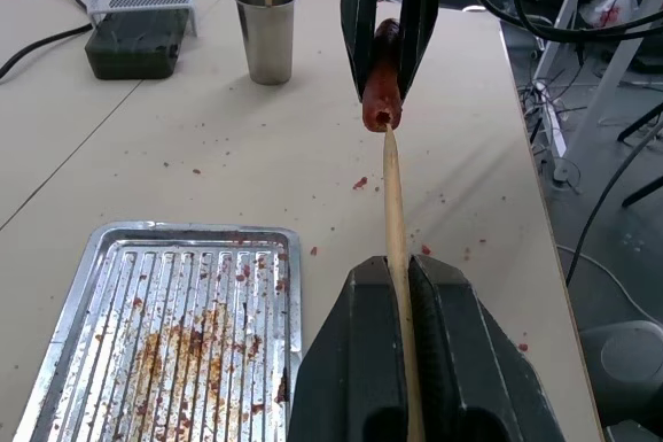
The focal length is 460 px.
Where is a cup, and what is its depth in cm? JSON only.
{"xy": [265, 35], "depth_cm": 45.0}
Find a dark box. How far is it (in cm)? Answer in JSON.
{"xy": [138, 41], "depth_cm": 47.2}
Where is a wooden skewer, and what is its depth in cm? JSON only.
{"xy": [395, 219], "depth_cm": 11.1}
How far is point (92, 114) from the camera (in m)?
0.428
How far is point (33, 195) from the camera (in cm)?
34.8
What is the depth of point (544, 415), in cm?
6.0
